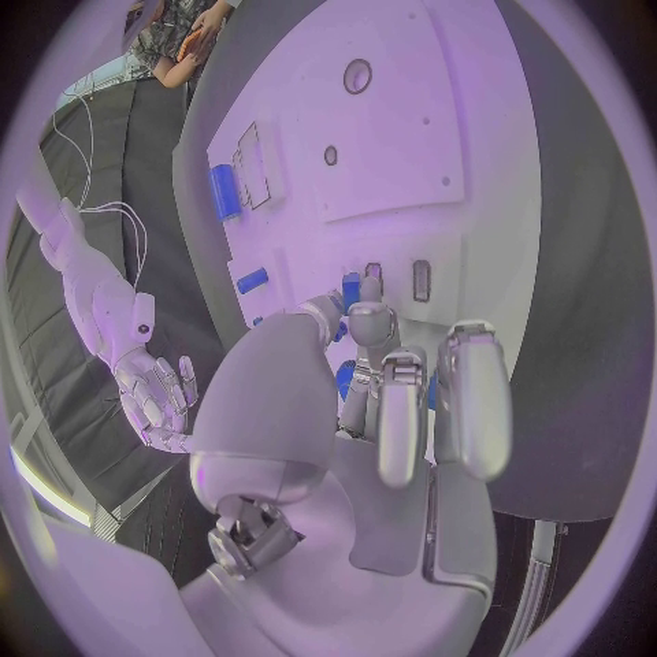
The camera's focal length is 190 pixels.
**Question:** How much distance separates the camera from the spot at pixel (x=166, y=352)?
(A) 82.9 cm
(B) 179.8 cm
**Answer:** A

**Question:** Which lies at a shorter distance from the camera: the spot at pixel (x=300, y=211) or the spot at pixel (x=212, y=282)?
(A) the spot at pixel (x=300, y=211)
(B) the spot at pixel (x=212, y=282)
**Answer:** A

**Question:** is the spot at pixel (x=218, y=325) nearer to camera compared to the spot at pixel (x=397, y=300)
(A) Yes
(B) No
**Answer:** B

